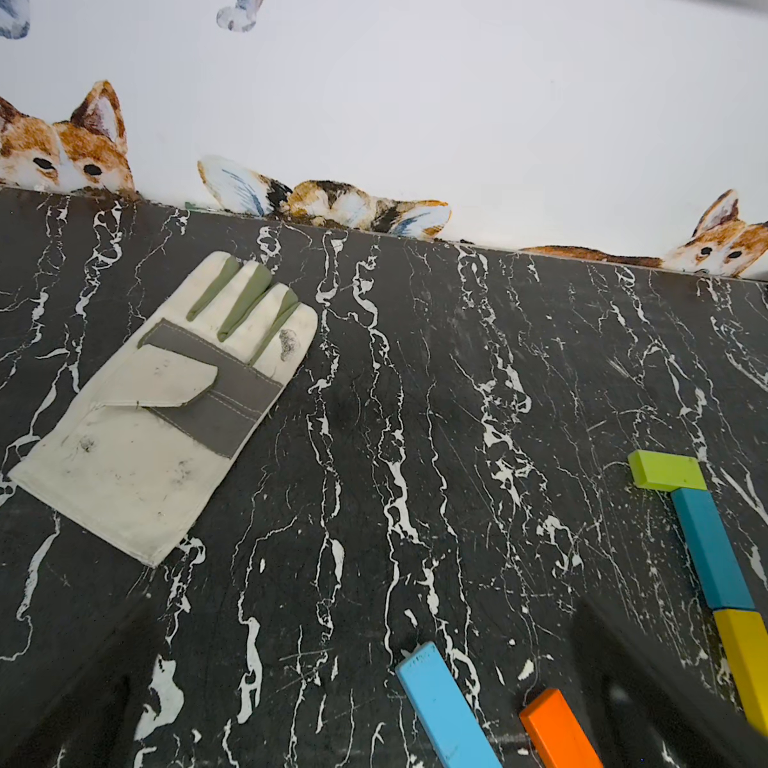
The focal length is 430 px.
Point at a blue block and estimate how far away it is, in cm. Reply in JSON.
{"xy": [427, 681], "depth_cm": 27.0}
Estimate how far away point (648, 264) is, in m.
0.60
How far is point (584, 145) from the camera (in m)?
0.46
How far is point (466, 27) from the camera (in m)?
0.38
